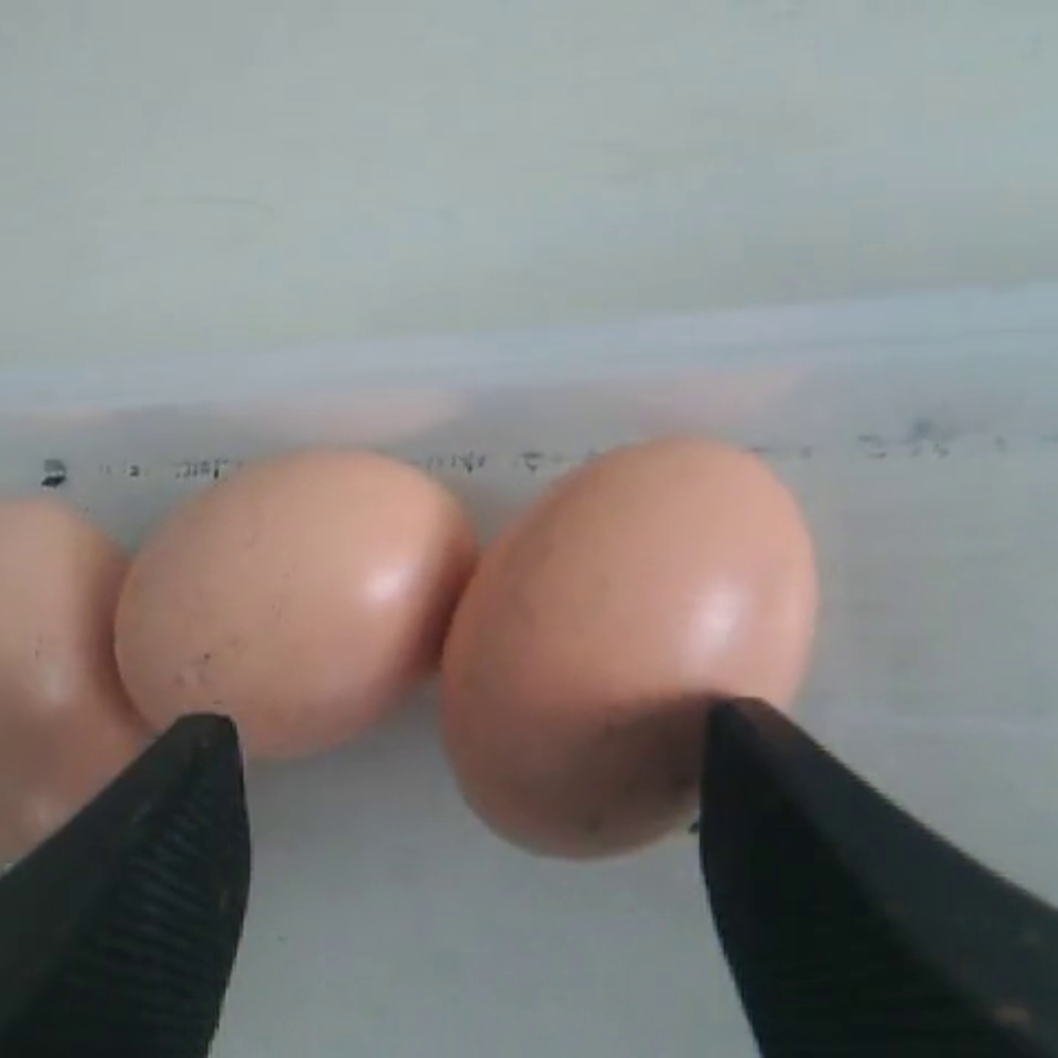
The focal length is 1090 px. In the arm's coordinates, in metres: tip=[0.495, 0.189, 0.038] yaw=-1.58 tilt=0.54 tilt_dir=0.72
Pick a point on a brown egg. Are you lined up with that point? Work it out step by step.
Brown egg: pixel (654, 592)
Going straight down, the gripper lands at: (503, 767)
Error right in the picture ≈ 0.018 m
Error up in the picture ≈ 0.021 m
Picture right, in the arm's axes = (cos(yaw), sin(yaw)) = (cos(-1.58), sin(-1.58)) = (-0.009, -1.000)
Picture up, in the arm's axes = (-sin(yaw), cos(yaw)) = (1.000, -0.009)
Move = error right × picture right + error up × picture up = 0.018 × (-0.009, -1.000) + 0.021 × (1.000, -0.009) = (0.021, -0.018) m
Goal = tip + move = (0.495, 0.189) + (0.021, -0.018) = (0.516, 0.171) m
Distance to move = √(0.021² + (-0.018)²) = 0.028 m
Lined up (within 0.02 m)? 0.028 ≥ 0.02, so no
